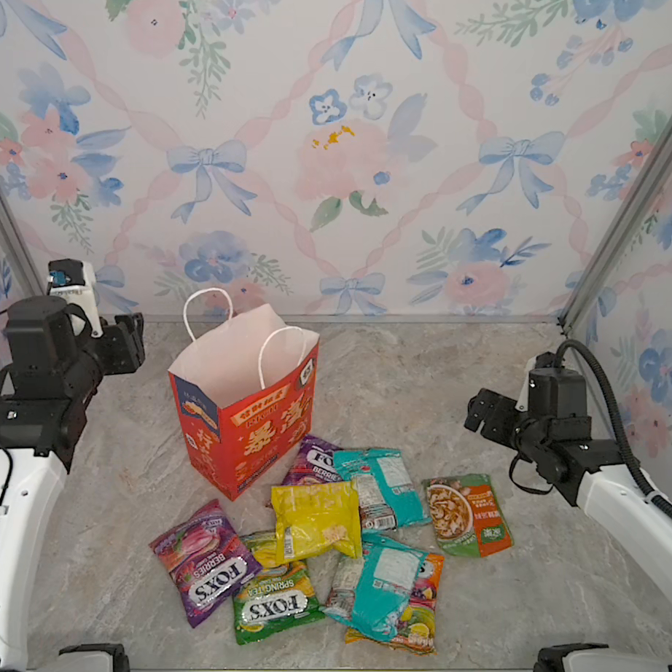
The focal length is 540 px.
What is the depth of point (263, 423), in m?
0.84
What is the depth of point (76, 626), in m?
0.82
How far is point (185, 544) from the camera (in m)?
0.87
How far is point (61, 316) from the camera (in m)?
0.54
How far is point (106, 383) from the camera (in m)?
1.12
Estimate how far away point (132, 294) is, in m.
1.23
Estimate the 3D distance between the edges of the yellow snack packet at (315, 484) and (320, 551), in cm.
10.8
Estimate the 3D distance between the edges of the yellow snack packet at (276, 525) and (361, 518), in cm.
14.1
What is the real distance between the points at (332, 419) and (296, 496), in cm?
21.5
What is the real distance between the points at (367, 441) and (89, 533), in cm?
52.2
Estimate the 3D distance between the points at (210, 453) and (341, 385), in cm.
36.1
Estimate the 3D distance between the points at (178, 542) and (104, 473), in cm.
21.2
